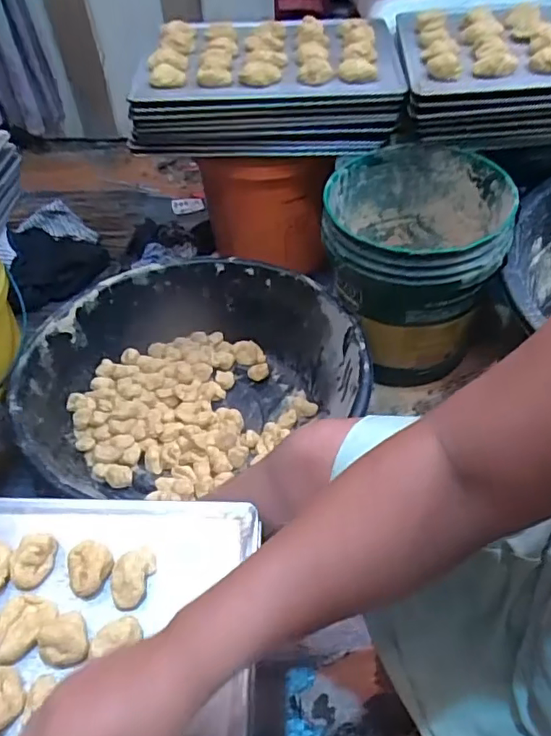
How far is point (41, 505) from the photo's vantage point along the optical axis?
1.656ft

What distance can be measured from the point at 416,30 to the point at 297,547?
0.971m

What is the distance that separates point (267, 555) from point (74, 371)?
0.753 metres

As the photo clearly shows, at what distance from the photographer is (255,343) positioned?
1.088m

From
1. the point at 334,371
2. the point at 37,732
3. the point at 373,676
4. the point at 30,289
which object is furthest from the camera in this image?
the point at 30,289

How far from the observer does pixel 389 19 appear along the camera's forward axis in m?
1.058

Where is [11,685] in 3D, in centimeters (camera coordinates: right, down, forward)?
(-18.9, 22.7, 38.9)

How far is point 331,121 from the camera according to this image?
0.927 meters

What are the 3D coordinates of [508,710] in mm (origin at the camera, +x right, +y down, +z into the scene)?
(200, 294, 459)

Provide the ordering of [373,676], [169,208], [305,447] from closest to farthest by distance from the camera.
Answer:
1. [305,447]
2. [373,676]
3. [169,208]

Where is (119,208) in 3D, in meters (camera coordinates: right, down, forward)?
(-0.396, -0.399, 1.445)

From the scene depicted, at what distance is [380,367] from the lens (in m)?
0.991

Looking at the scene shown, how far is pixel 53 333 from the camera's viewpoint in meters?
0.954

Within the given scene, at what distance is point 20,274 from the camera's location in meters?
1.209

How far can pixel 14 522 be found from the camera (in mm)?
494

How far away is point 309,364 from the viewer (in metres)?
0.991

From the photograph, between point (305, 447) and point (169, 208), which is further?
point (169, 208)

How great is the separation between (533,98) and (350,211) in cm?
31.9

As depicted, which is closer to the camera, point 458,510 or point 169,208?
point 458,510

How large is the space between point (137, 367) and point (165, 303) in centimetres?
13.3

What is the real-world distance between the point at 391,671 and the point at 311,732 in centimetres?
22.0

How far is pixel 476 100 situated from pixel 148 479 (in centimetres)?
77.9

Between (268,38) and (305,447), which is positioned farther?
(268,38)
